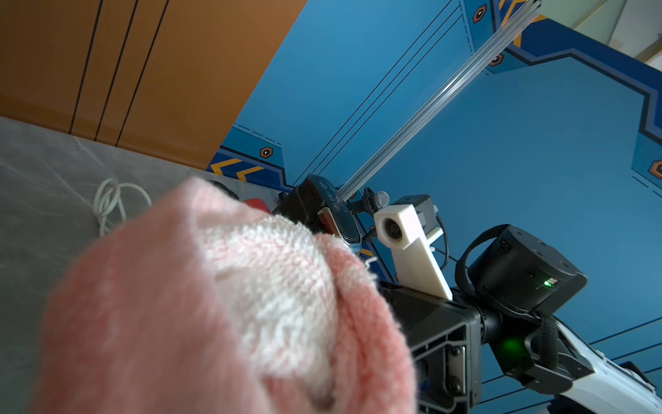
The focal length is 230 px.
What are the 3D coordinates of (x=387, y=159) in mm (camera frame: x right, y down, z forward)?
(266, -172, 969)

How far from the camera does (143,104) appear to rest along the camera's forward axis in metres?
0.494

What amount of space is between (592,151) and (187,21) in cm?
98.8

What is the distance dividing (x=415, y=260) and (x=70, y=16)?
1.945 ft

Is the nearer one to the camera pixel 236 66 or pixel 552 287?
pixel 552 287

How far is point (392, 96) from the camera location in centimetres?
76.9

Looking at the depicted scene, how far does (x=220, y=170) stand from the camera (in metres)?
0.713

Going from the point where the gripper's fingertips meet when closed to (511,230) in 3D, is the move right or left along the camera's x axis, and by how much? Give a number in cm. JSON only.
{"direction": "right", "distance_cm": 17.9}

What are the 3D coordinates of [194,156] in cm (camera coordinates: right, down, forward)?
(-35.4, -12.1, 63.8)

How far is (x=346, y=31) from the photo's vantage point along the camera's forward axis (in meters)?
0.550

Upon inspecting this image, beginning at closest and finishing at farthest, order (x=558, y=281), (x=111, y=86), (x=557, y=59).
1. (x=558, y=281)
2. (x=111, y=86)
3. (x=557, y=59)

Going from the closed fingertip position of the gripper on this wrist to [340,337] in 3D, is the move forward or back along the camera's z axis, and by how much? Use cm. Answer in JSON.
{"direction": "back", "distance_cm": 2.2}

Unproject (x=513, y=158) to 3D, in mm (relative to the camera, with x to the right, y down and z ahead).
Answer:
(583, -129, 711)

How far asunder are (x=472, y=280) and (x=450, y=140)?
28.68 inches

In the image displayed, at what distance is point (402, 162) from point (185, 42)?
2.547 ft

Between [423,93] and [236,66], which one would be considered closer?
[236,66]

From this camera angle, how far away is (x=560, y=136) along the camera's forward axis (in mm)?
649

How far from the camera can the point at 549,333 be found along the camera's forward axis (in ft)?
0.682

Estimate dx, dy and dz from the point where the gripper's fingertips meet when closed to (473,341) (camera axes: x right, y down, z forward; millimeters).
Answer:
(101, 37, 61)

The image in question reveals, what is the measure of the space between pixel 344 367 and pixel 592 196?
2.849 ft

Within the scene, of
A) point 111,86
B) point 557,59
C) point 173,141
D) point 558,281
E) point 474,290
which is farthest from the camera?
point 557,59

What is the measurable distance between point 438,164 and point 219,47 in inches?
29.70

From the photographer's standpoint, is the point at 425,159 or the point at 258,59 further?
the point at 425,159

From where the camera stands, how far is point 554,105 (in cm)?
66.6

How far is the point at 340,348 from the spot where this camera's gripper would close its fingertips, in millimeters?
25

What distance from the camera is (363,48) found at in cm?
59.9

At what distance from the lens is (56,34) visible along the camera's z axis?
1.207 ft
